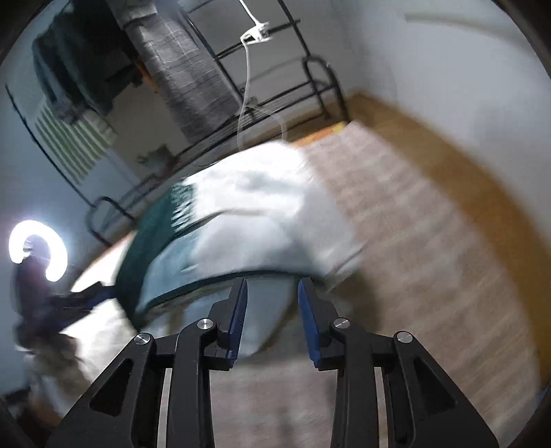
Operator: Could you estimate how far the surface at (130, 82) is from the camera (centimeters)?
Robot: Around 59.7 cm
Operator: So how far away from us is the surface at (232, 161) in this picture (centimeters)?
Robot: Around 24.0 cm
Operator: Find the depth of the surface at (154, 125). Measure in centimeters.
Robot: Around 102.0 cm
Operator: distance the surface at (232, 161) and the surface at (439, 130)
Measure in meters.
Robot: Around 0.838 m
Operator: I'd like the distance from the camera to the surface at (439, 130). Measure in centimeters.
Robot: Around 56.4 cm
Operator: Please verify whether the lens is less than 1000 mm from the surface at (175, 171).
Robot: Yes
